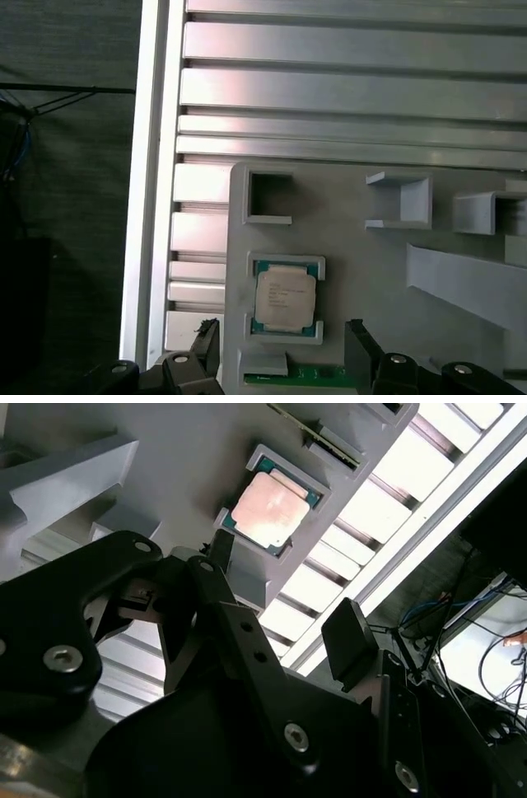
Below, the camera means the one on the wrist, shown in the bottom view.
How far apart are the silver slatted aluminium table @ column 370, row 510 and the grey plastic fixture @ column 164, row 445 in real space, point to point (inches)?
5.9 inches
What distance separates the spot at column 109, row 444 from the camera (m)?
0.188 metres
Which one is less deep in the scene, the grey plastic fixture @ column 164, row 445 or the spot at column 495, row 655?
the grey plastic fixture @ column 164, row 445
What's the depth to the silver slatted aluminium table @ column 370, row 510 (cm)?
24.1 centimetres
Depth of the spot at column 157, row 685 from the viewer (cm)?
34.9 centimetres
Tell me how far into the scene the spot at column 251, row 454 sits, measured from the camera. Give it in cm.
21.5 centimetres
